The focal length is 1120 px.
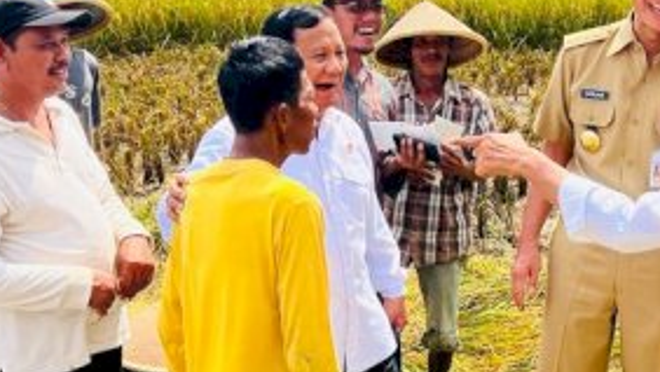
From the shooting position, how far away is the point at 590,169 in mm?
3101

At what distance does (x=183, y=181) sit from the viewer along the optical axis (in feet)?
8.77

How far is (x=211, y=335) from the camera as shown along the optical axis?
7.31ft

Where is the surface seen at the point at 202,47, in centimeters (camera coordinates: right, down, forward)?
(-157, -170, 1375)

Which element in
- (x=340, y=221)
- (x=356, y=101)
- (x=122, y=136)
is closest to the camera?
(x=340, y=221)

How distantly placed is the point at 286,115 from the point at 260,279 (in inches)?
12.8

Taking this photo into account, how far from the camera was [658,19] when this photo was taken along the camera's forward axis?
287 cm

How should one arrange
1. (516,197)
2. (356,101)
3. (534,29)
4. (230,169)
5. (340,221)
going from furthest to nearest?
(534,29)
(516,197)
(356,101)
(340,221)
(230,169)

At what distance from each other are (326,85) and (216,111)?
696cm

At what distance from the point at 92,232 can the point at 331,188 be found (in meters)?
0.65

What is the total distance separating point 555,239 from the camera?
3.13 meters

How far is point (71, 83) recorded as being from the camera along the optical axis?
173 inches

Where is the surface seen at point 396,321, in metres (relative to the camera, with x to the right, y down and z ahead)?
(0.19, 0.38, 3.16)

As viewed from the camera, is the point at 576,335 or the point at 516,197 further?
the point at 516,197

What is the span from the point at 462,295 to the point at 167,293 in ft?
10.4

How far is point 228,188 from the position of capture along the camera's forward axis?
2.13 metres

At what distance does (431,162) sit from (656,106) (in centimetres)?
75

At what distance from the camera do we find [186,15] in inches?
580

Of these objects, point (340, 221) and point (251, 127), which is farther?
point (340, 221)

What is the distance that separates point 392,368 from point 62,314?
0.88 meters

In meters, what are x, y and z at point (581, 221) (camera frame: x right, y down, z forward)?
(0.51, 0.07, 2.29)

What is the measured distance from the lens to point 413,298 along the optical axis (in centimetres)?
539

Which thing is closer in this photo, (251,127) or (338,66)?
(251,127)
